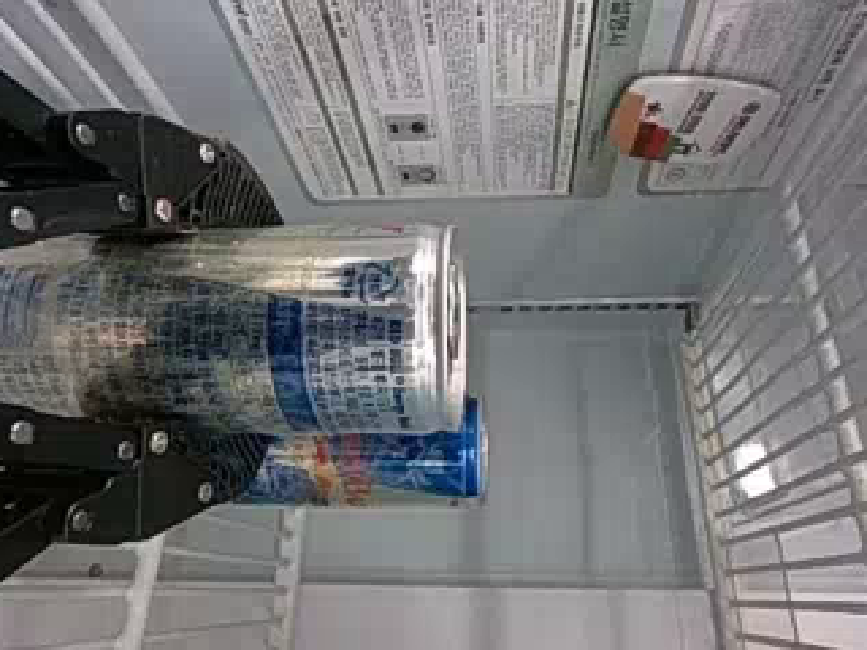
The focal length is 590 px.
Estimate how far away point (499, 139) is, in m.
0.282
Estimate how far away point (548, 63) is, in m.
0.241
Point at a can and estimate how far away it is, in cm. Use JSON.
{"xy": [277, 331], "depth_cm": 13.7}
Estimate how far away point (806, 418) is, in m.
0.323
